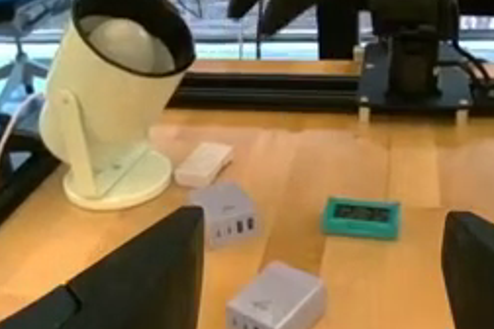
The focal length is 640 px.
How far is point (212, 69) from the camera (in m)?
0.860
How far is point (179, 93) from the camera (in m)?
0.790
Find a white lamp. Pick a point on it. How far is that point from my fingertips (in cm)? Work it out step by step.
Where the fingertips would meet: at (321, 236), depth ≈ 11.0 cm
White lamp: at (124, 59), depth ≈ 53.9 cm
Forward = object depth - fingertip depth = 53.9 - 11.0 = 42.9 cm
Right of the fingertips ≈ -12.7 cm
Down from the fingertips ≈ -7.5 cm
Straight-line distance = sqrt(forward^2 + right^2 + down^2) = sqrt(42.9^2 + (-12.7)^2 + (-7.5)^2) = 45.4 cm
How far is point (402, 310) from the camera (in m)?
0.439
